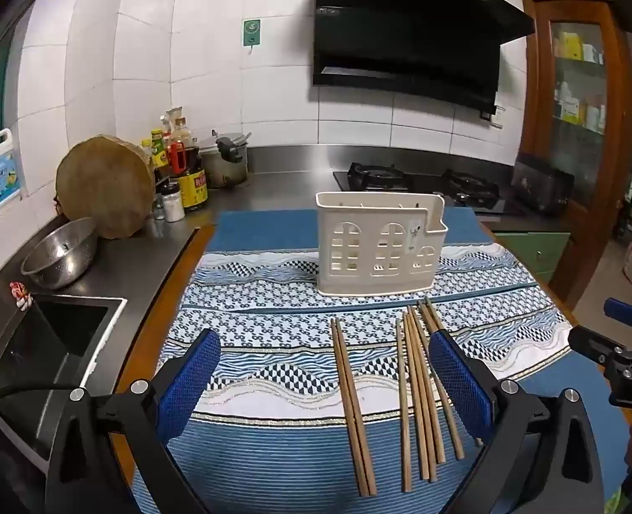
[INFO] the spot at 377,445 camera distance (centimeters): 20.4
[INFO] distance the spot at 180,330 to the spot at 422,172 (centimeters): 117.6
[INFO] depth at the spot at 220,285 (centimeters): 40.7
[INFO] Euclidean distance the spot at 377,445 to the spot at 167,272 (centimeters): 48.1
[INFO] the spot at 325,221 z distance from camera (centimeters): 33.0
[INFO] distance from the spot at 325,221 to the spot at 220,285 (centimeters): 20.7
[INFO] deeper object, the spot at 422,172 vs the spot at 363,97: spot at 422,172
[INFO] the spot at 167,272/the spot at 180,330 farther from lens: spot at 167,272
